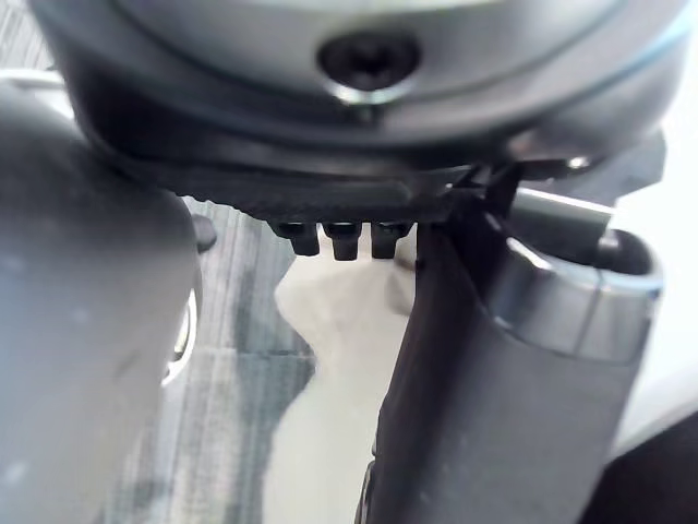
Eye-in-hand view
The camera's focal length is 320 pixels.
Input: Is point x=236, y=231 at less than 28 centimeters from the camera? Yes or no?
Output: no
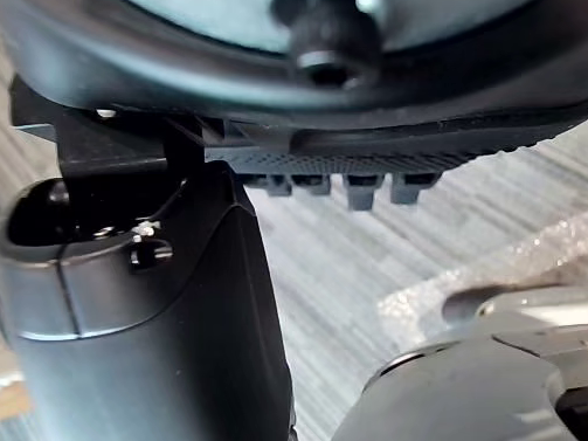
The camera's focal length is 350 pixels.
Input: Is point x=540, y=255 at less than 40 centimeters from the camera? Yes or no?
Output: no
